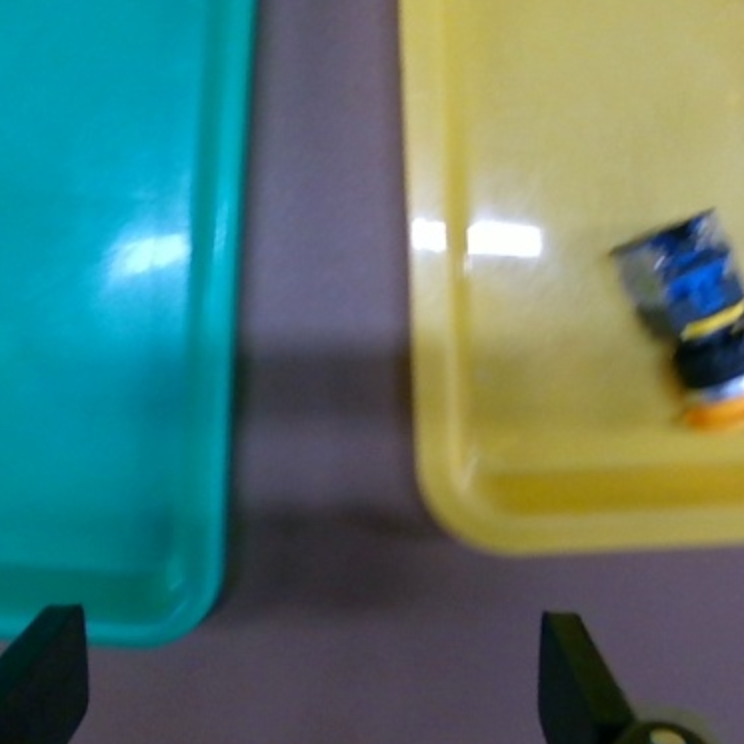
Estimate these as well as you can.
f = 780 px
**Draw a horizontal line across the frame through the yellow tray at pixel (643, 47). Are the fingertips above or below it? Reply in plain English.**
In the frame, the fingertips are below the yellow tray at pixel (643, 47).

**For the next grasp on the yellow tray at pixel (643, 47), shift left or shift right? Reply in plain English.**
Relative to my fingers, the yellow tray at pixel (643, 47) is on my right.

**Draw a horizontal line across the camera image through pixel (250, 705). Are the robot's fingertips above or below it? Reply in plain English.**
In the camera image, the robot's fingertips are above pixel (250, 705).

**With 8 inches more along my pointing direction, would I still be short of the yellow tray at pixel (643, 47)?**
no

